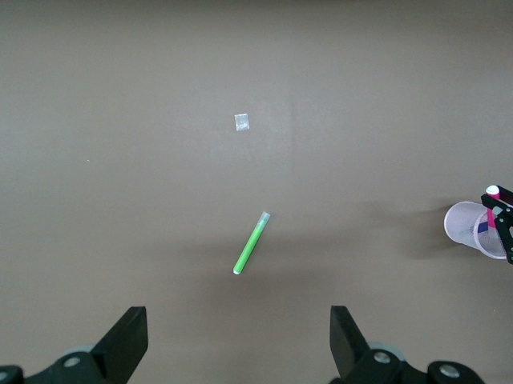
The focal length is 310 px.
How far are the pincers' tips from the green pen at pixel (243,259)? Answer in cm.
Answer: 42.6 cm from the fingertips.
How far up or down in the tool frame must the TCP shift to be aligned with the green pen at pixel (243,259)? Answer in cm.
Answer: The gripper should go 9.5 cm down.
